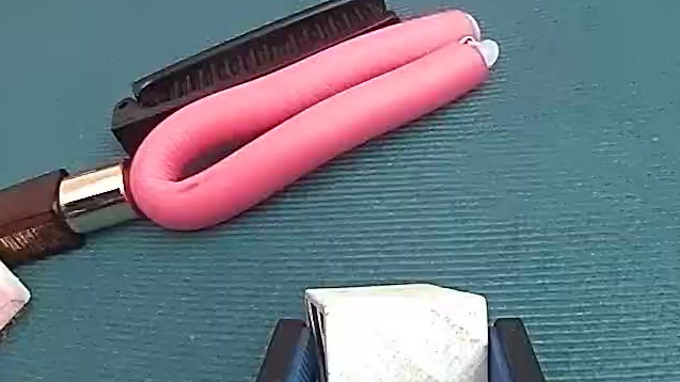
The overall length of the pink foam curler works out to 11.6 centimetres.
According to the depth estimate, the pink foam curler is 18.3 centimetres from the camera.
